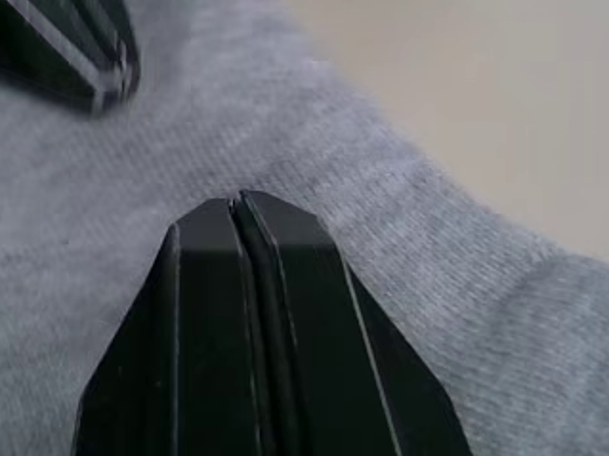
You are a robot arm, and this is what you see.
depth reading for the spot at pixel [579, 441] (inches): 3.2
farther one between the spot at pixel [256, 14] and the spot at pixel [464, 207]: spot at pixel [256, 14]
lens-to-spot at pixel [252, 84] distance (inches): 4.3
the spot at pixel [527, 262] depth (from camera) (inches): 3.6
